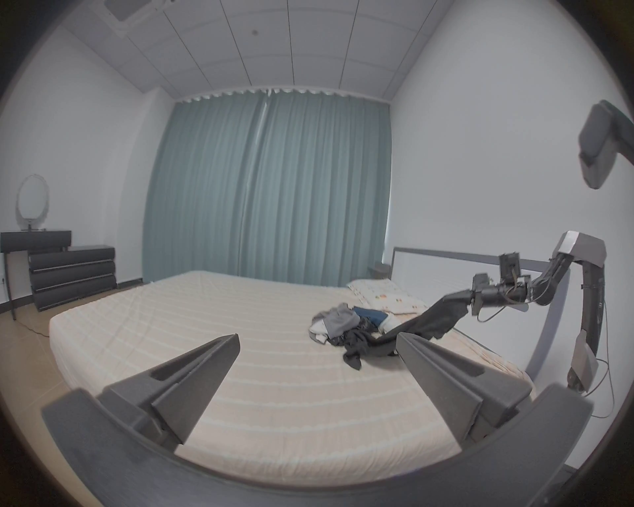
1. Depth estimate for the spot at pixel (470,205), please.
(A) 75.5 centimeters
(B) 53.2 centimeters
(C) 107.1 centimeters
A
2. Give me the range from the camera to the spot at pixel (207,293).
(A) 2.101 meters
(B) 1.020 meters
B
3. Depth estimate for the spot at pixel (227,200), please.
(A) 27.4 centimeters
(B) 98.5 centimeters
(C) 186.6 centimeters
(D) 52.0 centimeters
C
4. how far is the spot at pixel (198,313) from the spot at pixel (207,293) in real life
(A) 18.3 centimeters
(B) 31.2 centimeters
B
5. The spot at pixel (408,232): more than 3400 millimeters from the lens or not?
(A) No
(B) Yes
A
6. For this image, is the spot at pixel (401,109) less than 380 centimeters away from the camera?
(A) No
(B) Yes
B
